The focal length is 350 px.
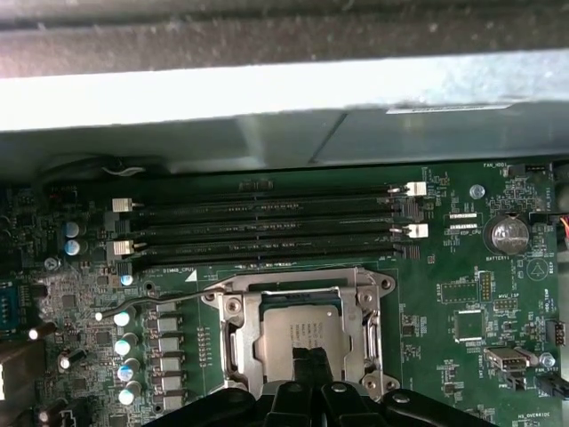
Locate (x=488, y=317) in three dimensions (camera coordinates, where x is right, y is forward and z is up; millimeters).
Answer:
(112, 191, -54)

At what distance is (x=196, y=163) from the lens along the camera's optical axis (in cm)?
17.4

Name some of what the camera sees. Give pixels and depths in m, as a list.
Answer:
- cpu cover [236,348]: 0.182 m
- thin metal rod [164,300]: 0.179 m

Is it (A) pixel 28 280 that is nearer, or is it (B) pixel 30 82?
(B) pixel 30 82

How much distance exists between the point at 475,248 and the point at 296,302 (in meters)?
0.101

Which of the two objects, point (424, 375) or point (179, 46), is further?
point (424, 375)

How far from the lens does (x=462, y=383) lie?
19.2cm

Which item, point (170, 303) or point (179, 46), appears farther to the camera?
point (170, 303)

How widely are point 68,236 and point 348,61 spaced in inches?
7.21

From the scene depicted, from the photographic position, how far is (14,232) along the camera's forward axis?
0.603ft

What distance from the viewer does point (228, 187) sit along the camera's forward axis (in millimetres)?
185

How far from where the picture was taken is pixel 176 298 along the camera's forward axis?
0.591 feet

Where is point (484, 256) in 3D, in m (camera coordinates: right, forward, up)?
(0.110, 0.190, -0.021)

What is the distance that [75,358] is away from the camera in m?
0.179

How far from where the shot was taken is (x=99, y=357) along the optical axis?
0.187m

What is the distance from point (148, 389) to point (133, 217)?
0.093 meters

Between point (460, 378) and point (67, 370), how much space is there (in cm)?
21.3

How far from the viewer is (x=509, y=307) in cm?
19.1
